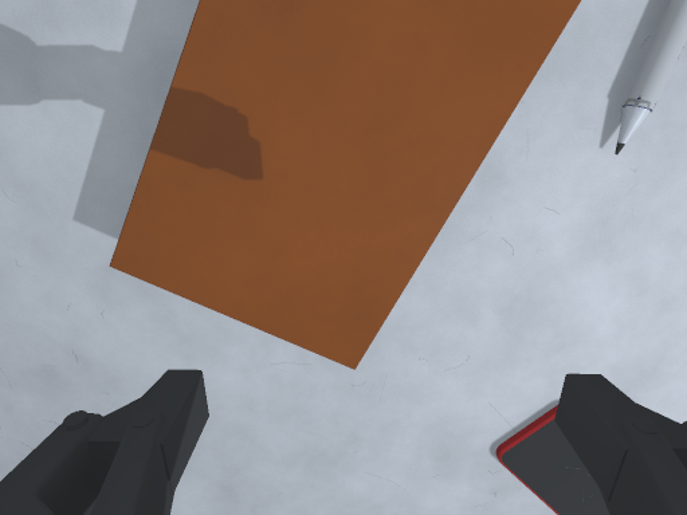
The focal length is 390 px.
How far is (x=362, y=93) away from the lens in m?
0.19

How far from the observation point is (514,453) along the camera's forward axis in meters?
0.31

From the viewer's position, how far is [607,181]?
24.8 cm

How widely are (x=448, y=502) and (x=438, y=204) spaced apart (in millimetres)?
277

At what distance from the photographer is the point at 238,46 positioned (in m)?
0.18

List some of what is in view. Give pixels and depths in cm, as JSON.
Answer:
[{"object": "phone", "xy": [552, 468], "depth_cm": 31.8}, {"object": "box", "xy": [324, 153], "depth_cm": 19.8}]

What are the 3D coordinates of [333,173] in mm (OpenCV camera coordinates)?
(-5, -43, 201)

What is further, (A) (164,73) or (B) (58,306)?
(B) (58,306)

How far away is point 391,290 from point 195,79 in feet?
0.48

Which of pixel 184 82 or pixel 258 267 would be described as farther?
pixel 258 267

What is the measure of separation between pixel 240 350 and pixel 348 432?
0.11 m

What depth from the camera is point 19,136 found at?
23.1cm

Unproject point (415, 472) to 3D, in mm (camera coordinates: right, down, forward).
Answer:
(60, 180, 327)

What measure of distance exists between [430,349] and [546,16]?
21.0cm

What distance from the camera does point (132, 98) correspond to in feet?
0.74

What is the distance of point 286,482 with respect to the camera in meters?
0.33

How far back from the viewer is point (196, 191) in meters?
0.20
